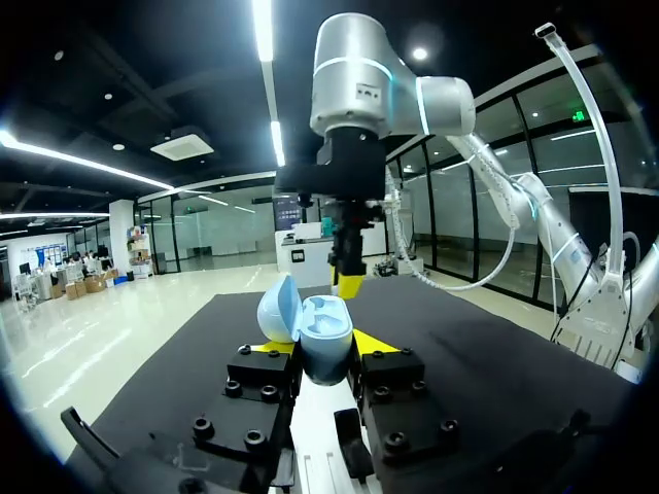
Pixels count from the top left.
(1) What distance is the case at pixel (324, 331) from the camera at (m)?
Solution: 0.095 m
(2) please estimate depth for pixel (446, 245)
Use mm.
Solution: 3138 mm
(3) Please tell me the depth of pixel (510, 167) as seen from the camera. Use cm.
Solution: 187.5 cm
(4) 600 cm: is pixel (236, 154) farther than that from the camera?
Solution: No
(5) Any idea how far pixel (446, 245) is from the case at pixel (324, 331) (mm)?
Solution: 3550 mm
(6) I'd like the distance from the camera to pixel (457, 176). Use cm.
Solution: 271.1 cm
